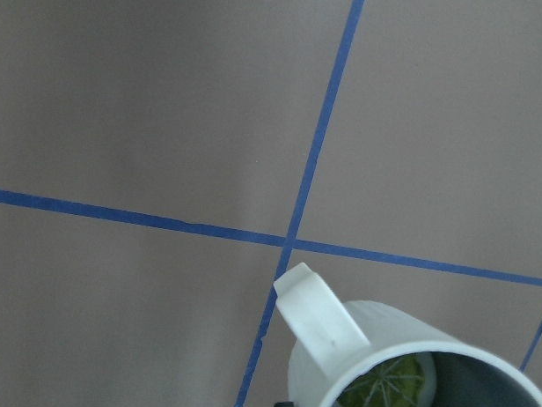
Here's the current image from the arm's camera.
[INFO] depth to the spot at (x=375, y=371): 19.6 centimeters
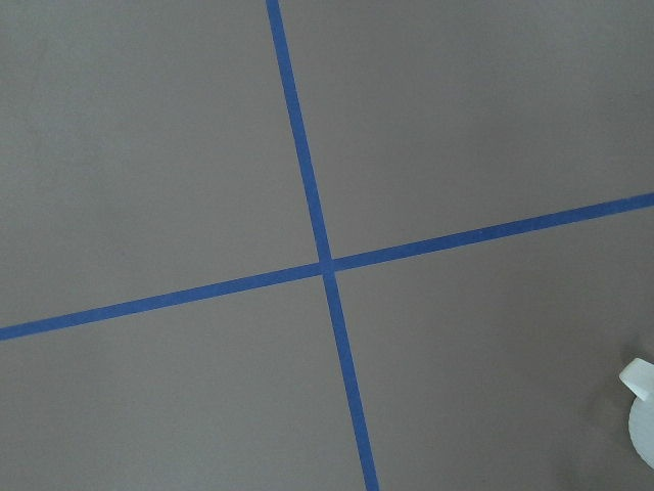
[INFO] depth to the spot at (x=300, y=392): 37.0 centimeters
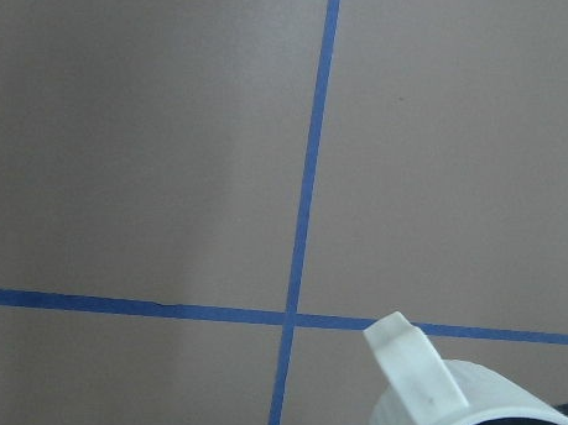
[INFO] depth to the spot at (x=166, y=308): 39.4 centimeters
